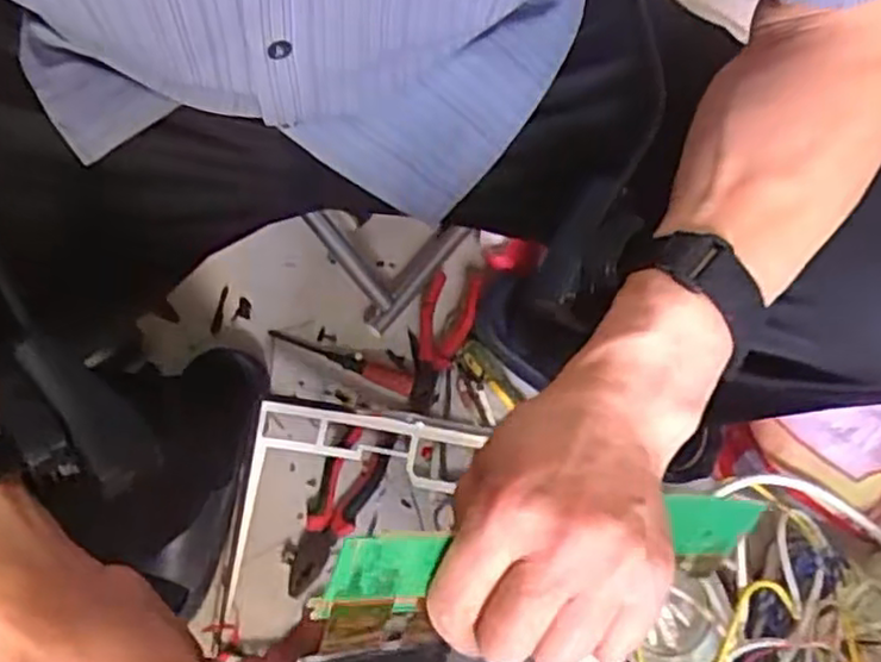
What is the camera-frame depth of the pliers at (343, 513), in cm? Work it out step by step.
Edge pixels: (375, 431), (291, 597)
Actual size parallel to the image plane ≈ 18.5 cm
Size in the image = √((375 - 291)² + (597 - 431)²) = 186 px
Focal length ≈ 800 px
Distance = focal length × actual size / size in the image = 800 × 18.5 / 186 = 79.6 cm
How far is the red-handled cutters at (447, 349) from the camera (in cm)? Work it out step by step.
Edge pixels: (445, 275), (411, 411)
Actual size parallel to the image plane ≈ 15.0 cm
Size in the image = √((445 - 411)² + (411 - 275)²) = 140 px
Distance = focal length × actual size / size in the image = 800 × 15.0 / 140 = 85.7 cm
